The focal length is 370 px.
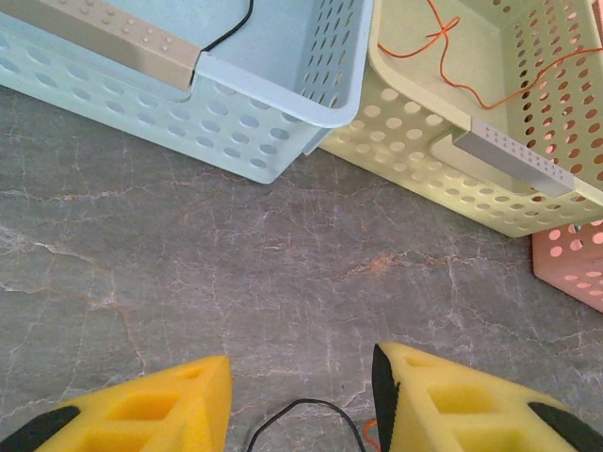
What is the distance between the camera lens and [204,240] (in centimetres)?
19.6

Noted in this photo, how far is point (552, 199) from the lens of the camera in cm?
23.4

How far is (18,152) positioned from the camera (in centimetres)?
17.3

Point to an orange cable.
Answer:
(443, 32)

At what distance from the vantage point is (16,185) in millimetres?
168

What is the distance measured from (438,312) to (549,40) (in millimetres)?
293

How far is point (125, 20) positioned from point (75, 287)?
0.369 feet

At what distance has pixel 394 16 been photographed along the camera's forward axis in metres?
0.334

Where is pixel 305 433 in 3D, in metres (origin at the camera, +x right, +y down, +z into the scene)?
(0.004, 0.103, 0.184)

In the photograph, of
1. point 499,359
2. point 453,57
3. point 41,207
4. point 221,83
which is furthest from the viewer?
point 453,57

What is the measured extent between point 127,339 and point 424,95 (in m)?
0.180

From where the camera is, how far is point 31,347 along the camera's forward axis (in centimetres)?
15.0

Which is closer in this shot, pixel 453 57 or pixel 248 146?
pixel 248 146

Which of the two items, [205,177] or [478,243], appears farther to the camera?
[478,243]

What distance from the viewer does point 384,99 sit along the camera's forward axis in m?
0.189

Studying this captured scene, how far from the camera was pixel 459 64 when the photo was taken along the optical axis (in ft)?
1.162

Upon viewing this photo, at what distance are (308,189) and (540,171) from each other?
0.130 m

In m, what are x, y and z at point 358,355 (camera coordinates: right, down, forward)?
(0.035, 0.073, 0.210)
